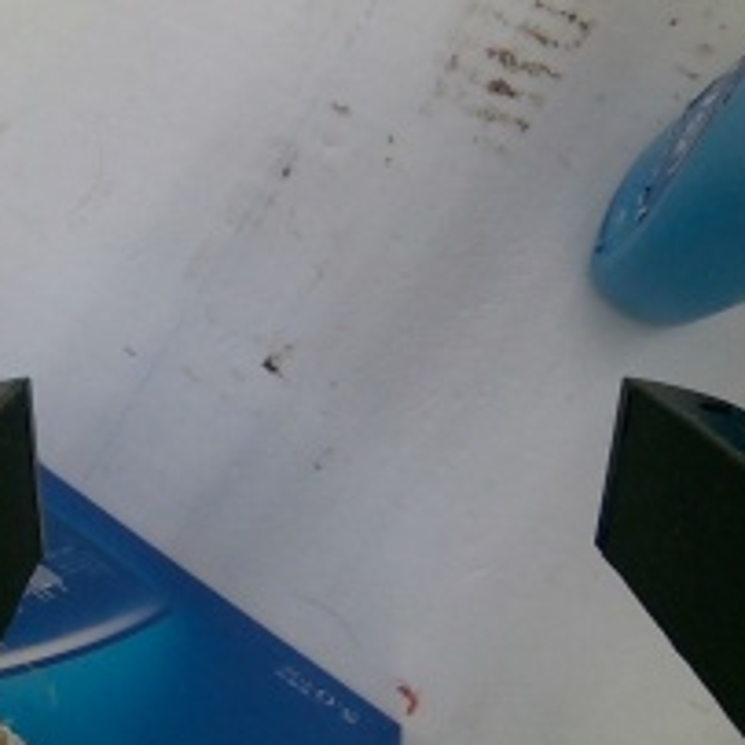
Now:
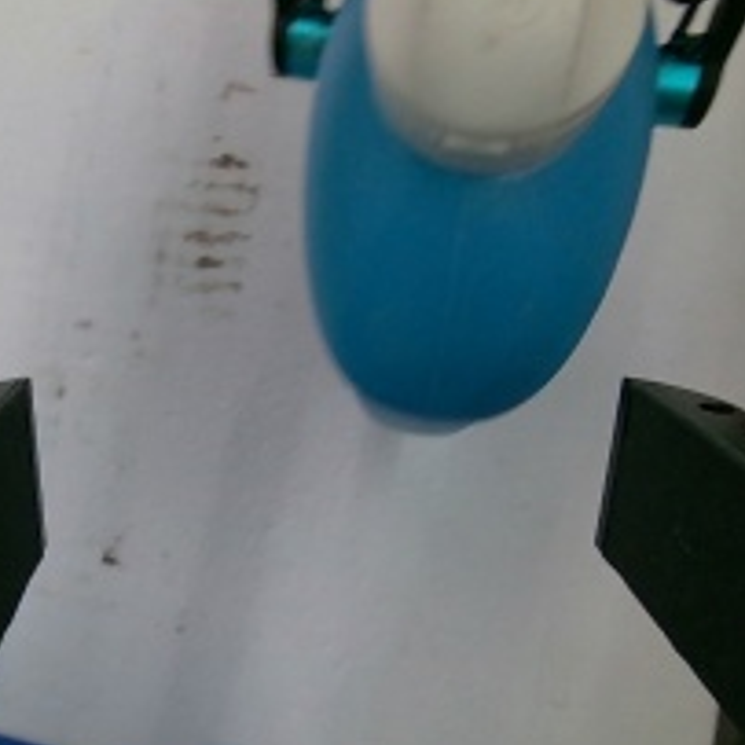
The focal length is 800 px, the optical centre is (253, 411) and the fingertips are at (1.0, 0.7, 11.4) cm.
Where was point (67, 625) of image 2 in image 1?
[202, 418]
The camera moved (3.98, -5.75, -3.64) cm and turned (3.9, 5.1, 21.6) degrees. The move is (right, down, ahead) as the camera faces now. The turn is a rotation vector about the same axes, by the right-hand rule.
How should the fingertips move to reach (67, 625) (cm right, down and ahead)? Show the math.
Match in image 1: (202, 418)
Lens distortion: small
Corrected for the turn = (202, 418) rotated by (-3.9, -5.1, -21.6) degrees = (148, 504)
Parallax in y = 504 - 625 = -121 px
Pixels from centre = 504 - 411 = 93 px
Depth = (focal length * move down - pixels from centre * move ahead) / parallax = (800 * (-5.75) - 93 * (-3.64)) / (-121) = (-4600 - (-338.52)) / (-121) = -4261.48 / (-121) = 35.2 cm
Right of the camera = (x - centre x) * depth / focal length = (67 - 253) * 35.2 / 800 = -8.2 cm
Down from the camera = (y - centre y) * depth / focal length = (625 - 411) * 35.2 / 800 = 9.4 cm
From the fingertips = (right, down, depth) - fingertips = (-8.2, 9.4, 35.2) - (1.0, 0.7, 11.4) = (-9.2, 8.7, 23.8) cm
Between the fingers? no
